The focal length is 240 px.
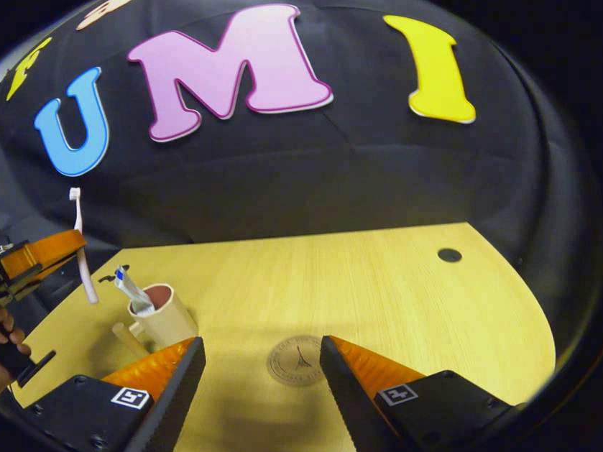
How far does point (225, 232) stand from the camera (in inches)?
22.37

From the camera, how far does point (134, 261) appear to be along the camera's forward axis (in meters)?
0.56

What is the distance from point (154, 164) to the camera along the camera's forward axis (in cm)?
42.6

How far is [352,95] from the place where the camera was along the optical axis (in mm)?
362

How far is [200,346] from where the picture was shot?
122mm

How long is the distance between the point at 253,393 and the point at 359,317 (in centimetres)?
19.5

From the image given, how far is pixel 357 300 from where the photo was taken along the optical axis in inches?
13.84

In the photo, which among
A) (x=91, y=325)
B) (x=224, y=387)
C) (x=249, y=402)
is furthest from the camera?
(x=91, y=325)

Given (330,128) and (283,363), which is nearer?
(283,363)

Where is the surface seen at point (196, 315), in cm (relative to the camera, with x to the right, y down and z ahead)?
(-18.2, 18.2, 35.2)

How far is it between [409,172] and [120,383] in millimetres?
553

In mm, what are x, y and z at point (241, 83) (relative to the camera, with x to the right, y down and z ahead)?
(-92, -298, 338)

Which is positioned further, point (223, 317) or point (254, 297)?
point (254, 297)

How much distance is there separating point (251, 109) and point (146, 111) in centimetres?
22.5

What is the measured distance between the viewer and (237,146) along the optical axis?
1.376 feet

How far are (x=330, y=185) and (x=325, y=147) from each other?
0.302ft

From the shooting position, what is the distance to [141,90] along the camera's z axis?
1.025ft

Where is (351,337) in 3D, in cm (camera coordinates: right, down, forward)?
(7.7, 17.2, 28.4)

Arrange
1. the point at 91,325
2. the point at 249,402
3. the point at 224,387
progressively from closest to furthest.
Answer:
the point at 249,402 → the point at 224,387 → the point at 91,325

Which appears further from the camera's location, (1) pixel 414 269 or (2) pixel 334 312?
(1) pixel 414 269

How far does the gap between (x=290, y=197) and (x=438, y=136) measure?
0.37m

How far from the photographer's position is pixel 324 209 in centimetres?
52.2

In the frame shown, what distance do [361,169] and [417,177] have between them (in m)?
0.13
